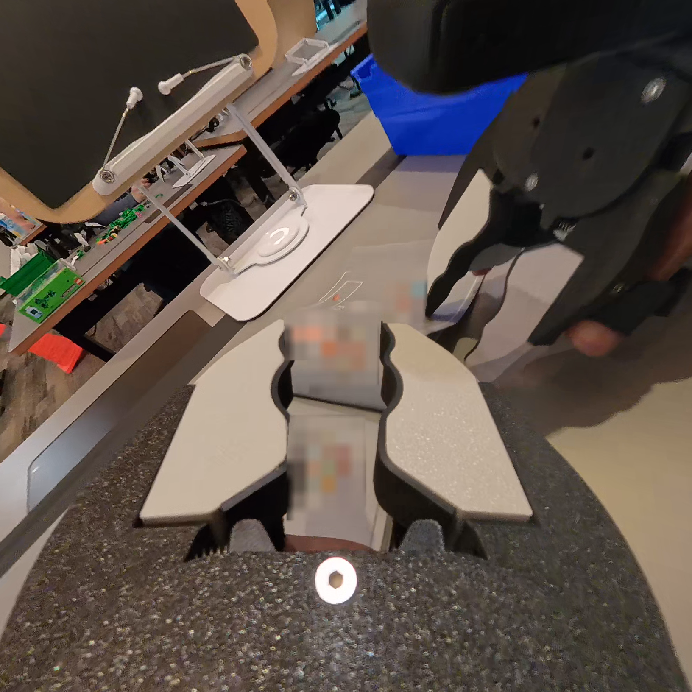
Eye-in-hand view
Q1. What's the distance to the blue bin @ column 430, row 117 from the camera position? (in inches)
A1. 14.0 in.

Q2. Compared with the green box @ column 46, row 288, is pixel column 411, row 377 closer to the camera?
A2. Yes.

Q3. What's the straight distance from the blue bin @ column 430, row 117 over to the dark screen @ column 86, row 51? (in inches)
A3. 12.9 in.

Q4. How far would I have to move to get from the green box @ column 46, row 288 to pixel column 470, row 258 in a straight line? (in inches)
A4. 61.5 in.

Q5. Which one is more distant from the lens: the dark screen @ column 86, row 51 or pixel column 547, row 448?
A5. The dark screen @ column 86, row 51.

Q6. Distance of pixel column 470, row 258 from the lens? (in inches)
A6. 7.8 in.

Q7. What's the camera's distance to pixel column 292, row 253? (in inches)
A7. 15.7 in.

